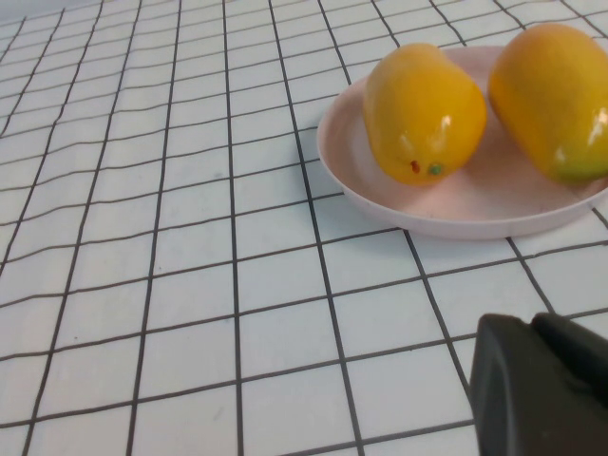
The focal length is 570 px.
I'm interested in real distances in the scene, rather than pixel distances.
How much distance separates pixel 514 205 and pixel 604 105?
0.217 feet

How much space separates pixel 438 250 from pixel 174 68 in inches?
14.19

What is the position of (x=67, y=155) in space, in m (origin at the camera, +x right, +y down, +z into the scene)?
(-0.191, -0.066, 0.475)

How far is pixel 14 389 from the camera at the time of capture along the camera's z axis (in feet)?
0.990

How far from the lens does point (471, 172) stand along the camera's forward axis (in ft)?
1.141

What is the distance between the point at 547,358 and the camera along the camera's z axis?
0.090 metres

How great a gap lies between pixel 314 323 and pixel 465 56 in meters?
0.237

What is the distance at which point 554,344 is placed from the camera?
3.78 inches

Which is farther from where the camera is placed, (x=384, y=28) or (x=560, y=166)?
(x=384, y=28)

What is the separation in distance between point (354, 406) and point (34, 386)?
16.9 cm

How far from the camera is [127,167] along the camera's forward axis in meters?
0.442

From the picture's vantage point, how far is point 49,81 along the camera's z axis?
23.84 inches

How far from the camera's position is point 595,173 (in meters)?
0.299

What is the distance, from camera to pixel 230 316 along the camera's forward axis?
0.306m

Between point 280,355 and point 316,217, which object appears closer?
point 280,355

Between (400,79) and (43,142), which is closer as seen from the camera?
(400,79)

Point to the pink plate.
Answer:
(456, 214)

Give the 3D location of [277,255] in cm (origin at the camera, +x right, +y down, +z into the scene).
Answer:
(-1.3, 1.1, 33.3)
